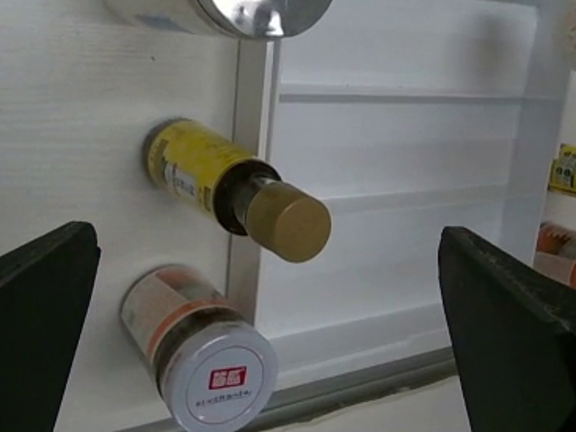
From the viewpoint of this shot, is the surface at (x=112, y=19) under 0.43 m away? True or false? true
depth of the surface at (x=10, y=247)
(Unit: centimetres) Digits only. 34
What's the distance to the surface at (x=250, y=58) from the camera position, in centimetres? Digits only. 36
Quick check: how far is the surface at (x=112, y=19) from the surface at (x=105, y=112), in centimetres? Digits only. 5
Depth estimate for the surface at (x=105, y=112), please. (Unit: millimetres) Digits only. 344
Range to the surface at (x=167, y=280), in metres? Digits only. 0.37
